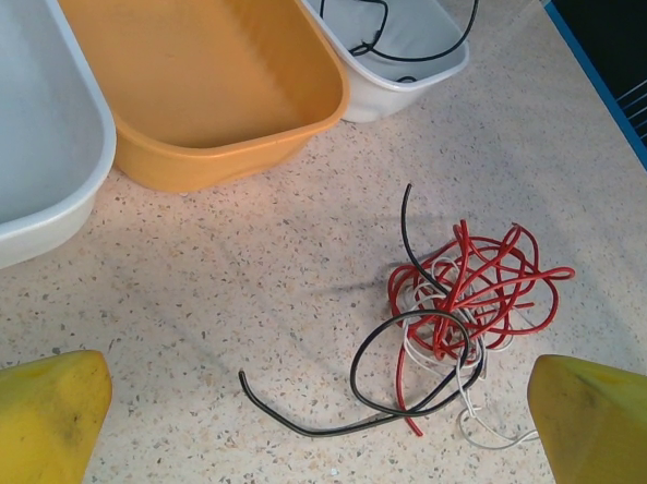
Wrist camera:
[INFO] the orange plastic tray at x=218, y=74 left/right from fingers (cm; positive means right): -7.9
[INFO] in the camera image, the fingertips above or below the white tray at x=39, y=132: below
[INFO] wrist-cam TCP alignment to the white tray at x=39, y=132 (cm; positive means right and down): (-16.5, -0.7)
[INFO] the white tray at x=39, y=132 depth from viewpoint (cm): 24.8
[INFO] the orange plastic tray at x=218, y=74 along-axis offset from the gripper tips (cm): 27.6
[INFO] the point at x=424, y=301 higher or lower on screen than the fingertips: higher
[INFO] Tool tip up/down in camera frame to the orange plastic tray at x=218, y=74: up
